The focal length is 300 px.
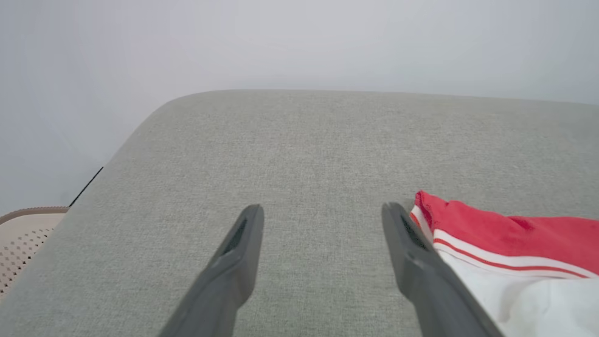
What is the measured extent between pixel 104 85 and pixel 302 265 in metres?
0.536

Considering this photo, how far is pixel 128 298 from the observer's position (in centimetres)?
21.4

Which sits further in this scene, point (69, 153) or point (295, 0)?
point (69, 153)

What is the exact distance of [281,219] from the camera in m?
0.249

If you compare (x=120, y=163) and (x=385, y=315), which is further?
(x=120, y=163)

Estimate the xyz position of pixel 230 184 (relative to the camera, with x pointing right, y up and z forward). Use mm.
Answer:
(-66, -15, 287)

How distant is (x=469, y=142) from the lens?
0.297m

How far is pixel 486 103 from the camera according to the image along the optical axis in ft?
1.159

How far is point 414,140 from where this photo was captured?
12.09 inches

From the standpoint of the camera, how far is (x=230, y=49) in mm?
509

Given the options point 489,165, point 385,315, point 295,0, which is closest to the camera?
point 385,315

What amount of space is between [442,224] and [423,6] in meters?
0.379

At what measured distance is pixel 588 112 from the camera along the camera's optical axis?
0.330 m

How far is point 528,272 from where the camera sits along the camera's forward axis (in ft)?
0.643

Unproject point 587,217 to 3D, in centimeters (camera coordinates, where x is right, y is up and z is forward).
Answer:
(23.4, -4.0, 21.9)

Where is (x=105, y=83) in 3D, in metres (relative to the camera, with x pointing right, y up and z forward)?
(-0.348, 0.154, 0.552)

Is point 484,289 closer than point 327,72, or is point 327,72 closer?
point 484,289

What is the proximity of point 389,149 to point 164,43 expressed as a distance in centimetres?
42.0

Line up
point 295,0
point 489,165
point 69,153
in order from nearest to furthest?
point 489,165, point 295,0, point 69,153

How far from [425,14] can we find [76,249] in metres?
0.531

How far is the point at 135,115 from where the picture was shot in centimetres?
59.6

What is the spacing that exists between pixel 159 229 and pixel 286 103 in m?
0.219

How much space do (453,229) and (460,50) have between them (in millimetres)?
393
